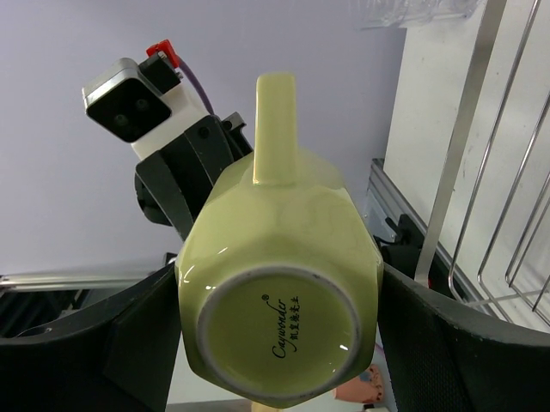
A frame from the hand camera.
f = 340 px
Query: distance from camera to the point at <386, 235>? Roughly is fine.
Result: Close to 28in.
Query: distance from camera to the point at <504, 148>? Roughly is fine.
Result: Close to 14in.
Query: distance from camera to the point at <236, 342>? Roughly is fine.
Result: Close to 4in.
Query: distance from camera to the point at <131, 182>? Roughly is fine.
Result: Close to 29in.
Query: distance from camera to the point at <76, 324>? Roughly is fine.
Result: Close to 3in.
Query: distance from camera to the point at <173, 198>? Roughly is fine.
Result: Close to 8in.
